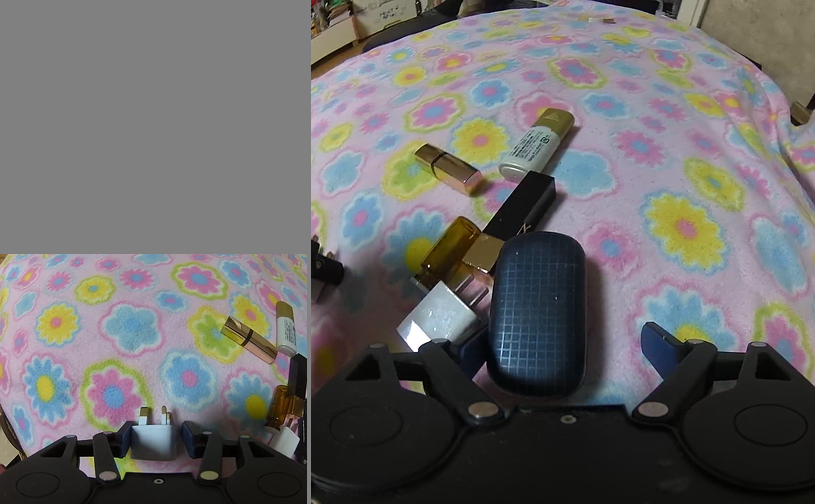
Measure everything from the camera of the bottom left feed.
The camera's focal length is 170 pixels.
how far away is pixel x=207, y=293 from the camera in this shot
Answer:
Maybe 18.9 centimeters.
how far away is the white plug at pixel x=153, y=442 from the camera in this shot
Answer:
Maybe 12.7 centimeters.
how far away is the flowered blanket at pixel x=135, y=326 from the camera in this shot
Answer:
Maybe 17.4 centimeters.
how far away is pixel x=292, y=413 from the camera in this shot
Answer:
Maybe 13.7 centimeters.
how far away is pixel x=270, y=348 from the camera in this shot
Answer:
Maybe 15.7 centimeters.
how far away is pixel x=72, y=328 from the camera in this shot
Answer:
Maybe 17.1 centimeters.
